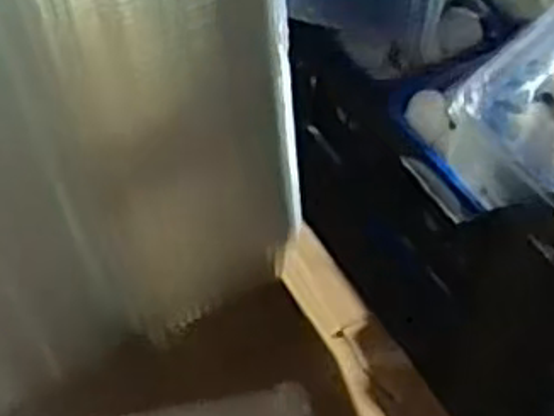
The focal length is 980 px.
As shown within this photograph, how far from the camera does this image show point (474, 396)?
626 millimetres

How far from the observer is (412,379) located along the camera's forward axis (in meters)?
0.66

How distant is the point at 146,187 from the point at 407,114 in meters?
0.18

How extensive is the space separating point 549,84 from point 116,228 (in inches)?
9.33

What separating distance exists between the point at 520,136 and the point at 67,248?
243mm

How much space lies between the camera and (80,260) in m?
0.54

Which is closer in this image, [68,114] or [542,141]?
[68,114]

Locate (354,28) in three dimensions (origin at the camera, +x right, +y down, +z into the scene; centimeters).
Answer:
(4.8, -11.2, 60.7)

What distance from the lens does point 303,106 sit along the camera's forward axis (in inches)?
26.27

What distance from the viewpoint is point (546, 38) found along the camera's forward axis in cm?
51.4

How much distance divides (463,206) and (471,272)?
0.05 meters

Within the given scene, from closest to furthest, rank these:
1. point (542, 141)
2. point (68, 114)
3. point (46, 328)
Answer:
point (68, 114), point (542, 141), point (46, 328)

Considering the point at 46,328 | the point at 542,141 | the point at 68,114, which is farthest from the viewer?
the point at 46,328

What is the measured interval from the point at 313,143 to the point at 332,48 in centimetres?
8.1

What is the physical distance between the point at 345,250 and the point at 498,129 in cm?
21.4

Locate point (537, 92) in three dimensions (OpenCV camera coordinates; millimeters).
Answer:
(133, -59, 499)

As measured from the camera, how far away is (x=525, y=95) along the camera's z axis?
19.63 inches

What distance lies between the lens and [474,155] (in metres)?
0.51

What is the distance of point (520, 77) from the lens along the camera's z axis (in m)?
0.50

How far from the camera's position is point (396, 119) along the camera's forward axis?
23.56 inches

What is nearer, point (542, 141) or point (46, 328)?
point (542, 141)

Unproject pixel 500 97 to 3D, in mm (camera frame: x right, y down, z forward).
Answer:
(114, -56, 500)
